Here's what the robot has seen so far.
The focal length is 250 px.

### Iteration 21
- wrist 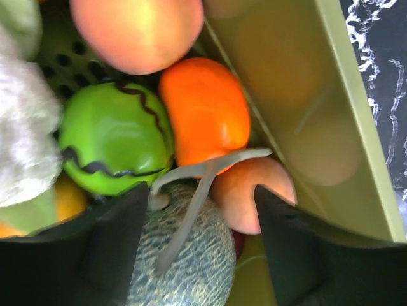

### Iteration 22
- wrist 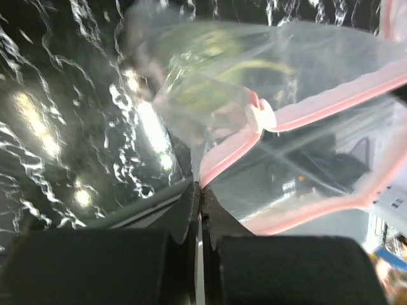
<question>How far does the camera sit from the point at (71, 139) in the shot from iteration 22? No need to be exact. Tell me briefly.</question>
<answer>It's about 371 mm away.</answer>
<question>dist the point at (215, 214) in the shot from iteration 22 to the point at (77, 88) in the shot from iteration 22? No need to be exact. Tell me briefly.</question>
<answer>The distance is about 338 mm.</answer>
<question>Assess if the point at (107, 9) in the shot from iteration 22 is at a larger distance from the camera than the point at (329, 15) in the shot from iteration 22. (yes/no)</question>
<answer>no</answer>
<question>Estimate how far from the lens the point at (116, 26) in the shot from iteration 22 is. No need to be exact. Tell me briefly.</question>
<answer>Looks like 343 mm.</answer>
